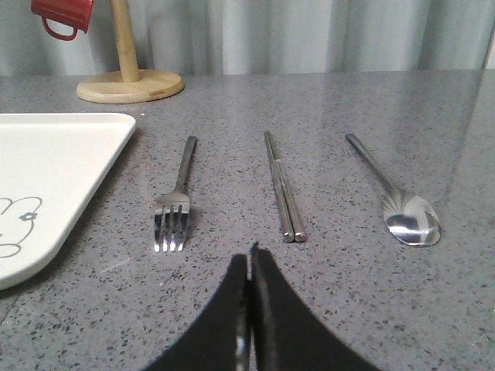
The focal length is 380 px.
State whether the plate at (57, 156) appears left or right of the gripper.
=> Left, as far as I can tell.
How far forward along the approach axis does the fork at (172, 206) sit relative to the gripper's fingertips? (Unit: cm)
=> 14.3 centimetres or so.
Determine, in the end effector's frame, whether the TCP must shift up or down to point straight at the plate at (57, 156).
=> In gripper coordinates, the vertical direction toward the plate at (57, 156) is down.
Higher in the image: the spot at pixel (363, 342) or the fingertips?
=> The fingertips are higher in the image.
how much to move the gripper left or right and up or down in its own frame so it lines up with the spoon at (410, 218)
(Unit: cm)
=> It's 10.8 centimetres right and 4.7 centimetres down in the gripper's frame.
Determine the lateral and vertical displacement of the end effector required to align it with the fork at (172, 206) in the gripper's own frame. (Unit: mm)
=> The alignment correction needed for the fork at (172, 206) in the gripper's frame is 54 millimetres left and 42 millimetres down.
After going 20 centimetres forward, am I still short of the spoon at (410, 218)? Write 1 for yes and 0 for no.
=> 0
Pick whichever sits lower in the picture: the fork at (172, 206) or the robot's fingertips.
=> In the picture, the robot's fingertips appear lower than the fork at (172, 206).
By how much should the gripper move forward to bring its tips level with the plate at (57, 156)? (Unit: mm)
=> Approx. 244 millimetres.
